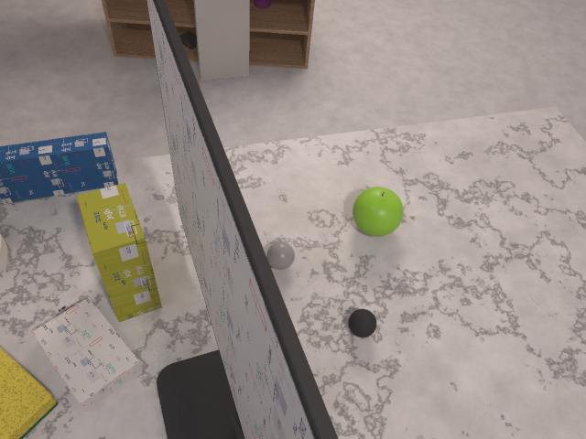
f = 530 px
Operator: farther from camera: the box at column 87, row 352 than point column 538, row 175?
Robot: no
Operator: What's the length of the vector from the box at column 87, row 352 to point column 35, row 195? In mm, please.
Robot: ~319 millimetres
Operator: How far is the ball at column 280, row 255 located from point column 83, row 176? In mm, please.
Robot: Approximately 353 millimetres.
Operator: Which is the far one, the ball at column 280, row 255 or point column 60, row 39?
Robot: Point column 60, row 39, it's more distant.
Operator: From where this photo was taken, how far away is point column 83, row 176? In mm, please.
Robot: It's about 856 millimetres away.
